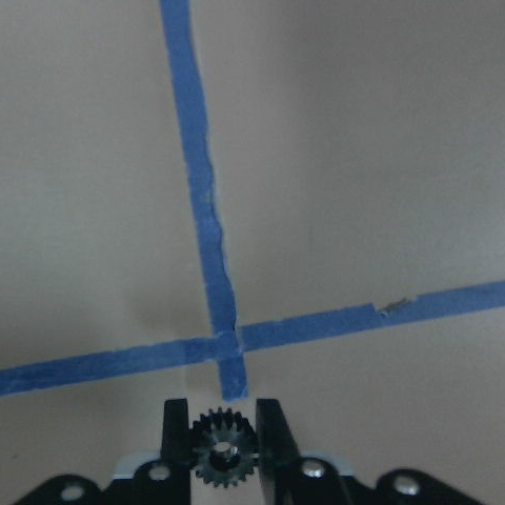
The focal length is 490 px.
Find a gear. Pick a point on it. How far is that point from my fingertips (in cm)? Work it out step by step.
Where the fingertips would meet: pixel (221, 429), depth ≈ 16.0 cm
Gear: pixel (224, 441), depth ≈ 13.4 cm
Ahead = object depth − fingertip depth = 13.4 − 16.0 = -2.6 cm
Right of the fingertips ≈ -0.1 cm
Down from the fingertips ≈ -0.6 cm
Total distance = √(ahead² + right² + down²) = √((-2.6)² + (-0.1)² + (-0.6)²) = 2.7 cm
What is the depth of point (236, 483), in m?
0.124
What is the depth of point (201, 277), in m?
0.172
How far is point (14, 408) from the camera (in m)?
0.175
